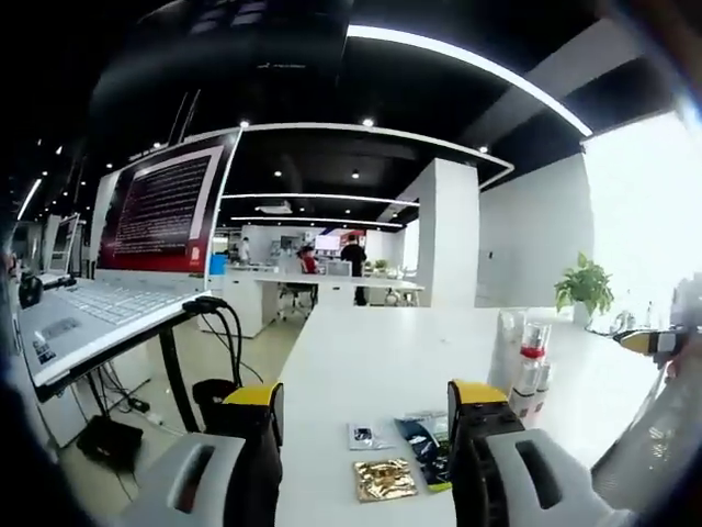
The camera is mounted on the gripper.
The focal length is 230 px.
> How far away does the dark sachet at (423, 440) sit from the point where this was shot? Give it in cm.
Somewhere near 24.7 cm.
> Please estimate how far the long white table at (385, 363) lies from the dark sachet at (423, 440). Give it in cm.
They're about 27.6 cm apart.
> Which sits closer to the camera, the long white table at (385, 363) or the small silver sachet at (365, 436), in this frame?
Pretty sure it's the small silver sachet.
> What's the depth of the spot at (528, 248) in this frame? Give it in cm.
That's 254.6 cm.
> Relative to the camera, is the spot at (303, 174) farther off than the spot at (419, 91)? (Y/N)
Y
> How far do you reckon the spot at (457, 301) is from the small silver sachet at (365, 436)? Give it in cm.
Best guess: 289.6 cm.
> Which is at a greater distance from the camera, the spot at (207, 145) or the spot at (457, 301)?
The spot at (457, 301) is further away.
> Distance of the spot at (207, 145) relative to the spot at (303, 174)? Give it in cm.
That's roughly 423.0 cm.
